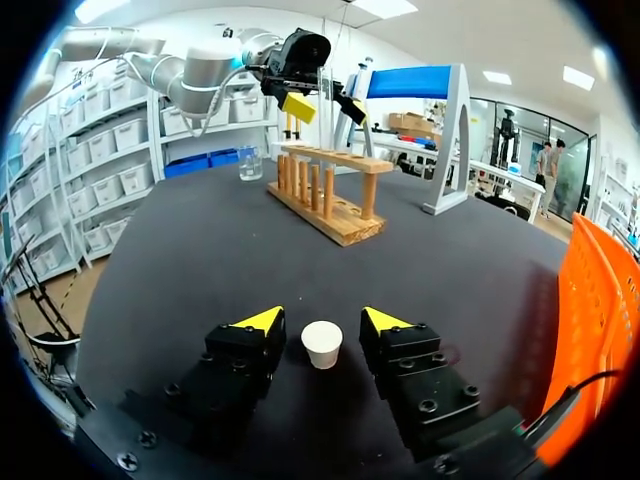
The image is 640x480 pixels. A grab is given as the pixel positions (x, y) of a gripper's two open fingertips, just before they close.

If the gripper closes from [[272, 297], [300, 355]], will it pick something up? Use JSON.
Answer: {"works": false, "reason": "finger_hits_object"}

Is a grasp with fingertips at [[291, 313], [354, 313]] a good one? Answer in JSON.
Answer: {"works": false, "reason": "misses"}

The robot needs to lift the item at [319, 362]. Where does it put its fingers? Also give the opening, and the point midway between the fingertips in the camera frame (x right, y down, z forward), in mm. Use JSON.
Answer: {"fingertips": [[286, 350], [359, 350]], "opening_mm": 43, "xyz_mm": [-1, 69, 111]}

